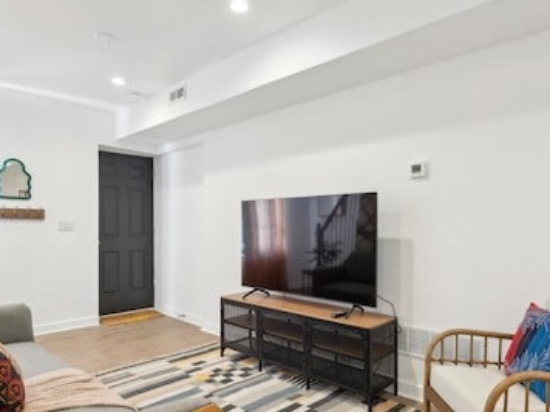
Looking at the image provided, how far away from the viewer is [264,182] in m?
3.80

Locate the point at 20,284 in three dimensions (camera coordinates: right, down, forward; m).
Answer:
(-2.63, 0.83, 4.26)

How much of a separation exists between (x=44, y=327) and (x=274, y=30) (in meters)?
3.82

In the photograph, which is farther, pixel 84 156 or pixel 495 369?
pixel 84 156

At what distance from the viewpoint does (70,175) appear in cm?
468

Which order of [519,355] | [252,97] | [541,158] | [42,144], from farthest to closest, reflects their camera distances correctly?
[42,144]
[252,97]
[541,158]
[519,355]

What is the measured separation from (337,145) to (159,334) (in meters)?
2.74

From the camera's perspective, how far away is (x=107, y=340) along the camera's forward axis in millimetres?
4099

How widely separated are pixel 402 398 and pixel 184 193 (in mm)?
3488

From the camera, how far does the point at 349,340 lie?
282 cm

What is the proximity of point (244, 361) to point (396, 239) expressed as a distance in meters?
1.65

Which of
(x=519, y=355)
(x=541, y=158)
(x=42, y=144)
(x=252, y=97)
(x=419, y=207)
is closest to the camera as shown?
(x=519, y=355)

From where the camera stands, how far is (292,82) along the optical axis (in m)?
3.06

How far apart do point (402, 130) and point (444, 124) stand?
0.96 ft

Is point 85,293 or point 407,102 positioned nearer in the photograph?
point 407,102

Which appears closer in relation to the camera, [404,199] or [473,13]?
[473,13]

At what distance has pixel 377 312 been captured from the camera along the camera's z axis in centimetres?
290

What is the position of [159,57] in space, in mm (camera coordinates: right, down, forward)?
(-943, -1209, 3492)

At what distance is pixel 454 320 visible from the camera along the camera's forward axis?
254cm

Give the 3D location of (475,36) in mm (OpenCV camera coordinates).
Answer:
(1140, -955, 2365)

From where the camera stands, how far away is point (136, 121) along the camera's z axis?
4708 mm

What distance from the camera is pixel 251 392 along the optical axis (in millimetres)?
2768

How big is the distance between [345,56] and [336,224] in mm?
1110
